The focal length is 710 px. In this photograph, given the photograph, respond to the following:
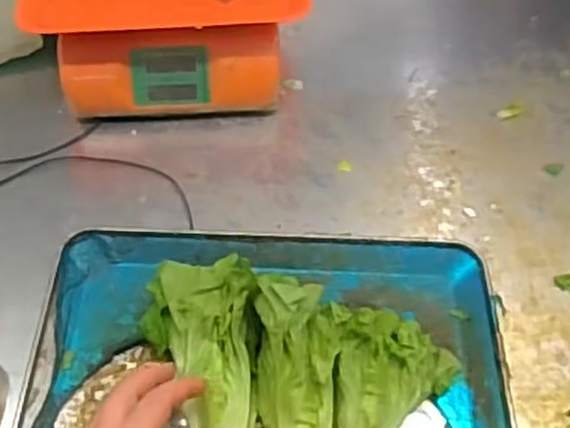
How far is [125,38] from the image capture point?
2.344 feet

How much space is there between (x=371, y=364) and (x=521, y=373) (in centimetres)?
21.3

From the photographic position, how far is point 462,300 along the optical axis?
54.1 centimetres

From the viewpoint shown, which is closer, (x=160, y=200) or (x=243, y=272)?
(x=243, y=272)

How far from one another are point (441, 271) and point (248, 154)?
272 mm

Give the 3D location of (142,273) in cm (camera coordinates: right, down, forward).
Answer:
(-11.0, 4.5, 54.5)

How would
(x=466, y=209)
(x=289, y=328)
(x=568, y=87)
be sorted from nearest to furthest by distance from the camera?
(x=289, y=328) < (x=466, y=209) < (x=568, y=87)

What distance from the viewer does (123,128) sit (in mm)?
769

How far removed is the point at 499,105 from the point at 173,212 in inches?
14.66

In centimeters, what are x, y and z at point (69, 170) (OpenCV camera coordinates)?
(-22.4, -4.6, 73.0)

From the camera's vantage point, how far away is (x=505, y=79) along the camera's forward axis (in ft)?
2.666

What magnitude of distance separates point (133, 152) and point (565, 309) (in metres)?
0.445

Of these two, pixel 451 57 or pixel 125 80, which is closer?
pixel 125 80

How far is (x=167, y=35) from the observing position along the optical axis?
0.715 m

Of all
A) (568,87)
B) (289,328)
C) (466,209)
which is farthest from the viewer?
(568,87)

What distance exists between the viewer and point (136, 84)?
0.738m

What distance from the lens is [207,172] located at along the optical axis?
2.407 ft

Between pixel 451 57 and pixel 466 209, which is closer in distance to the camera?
pixel 466 209

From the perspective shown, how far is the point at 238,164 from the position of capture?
0.741 m

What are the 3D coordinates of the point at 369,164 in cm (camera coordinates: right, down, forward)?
(8.6, -5.1, 74.1)

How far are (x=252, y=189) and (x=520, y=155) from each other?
278mm

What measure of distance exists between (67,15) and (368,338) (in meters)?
0.442

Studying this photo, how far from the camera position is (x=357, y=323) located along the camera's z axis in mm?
478
